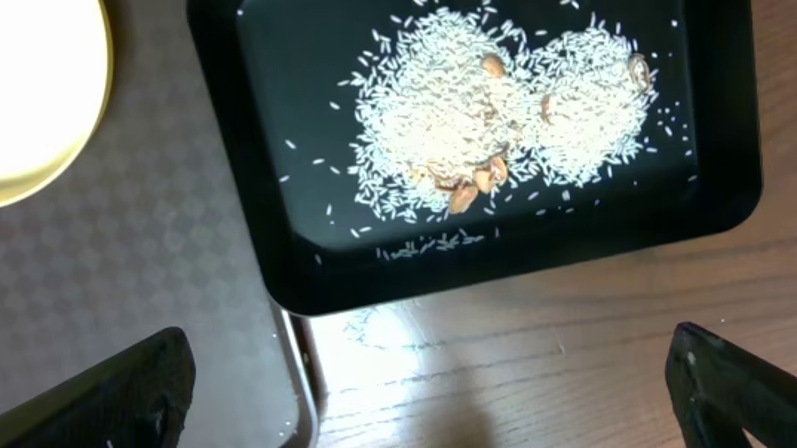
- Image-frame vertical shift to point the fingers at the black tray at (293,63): up
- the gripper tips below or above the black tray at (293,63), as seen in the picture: below
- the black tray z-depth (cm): 27.2
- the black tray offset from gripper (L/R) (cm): left 7.3
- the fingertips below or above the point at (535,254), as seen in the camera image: below
